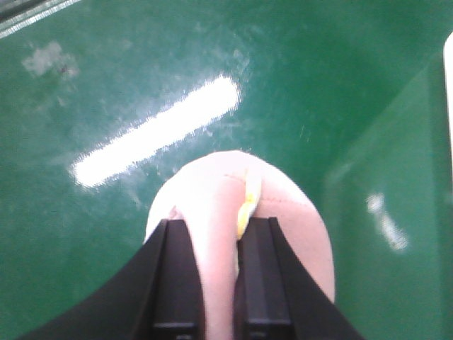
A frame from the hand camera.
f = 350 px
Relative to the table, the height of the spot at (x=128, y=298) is 9.7 cm.
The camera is 17.8 cm above the table.
